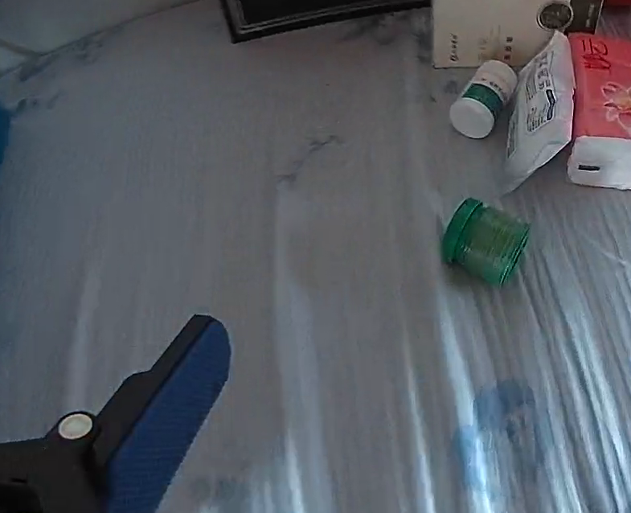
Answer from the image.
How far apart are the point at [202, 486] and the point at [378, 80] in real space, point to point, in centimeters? About 33.2 cm, straight-line.
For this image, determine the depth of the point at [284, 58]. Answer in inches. Its depth is about 16.9 in.
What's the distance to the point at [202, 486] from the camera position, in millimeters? Roughly 264 mm.
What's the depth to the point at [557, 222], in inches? Approximately 11.7 in.
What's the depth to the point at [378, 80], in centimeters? Its depth is about 39.1 cm.
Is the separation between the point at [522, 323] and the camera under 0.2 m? no
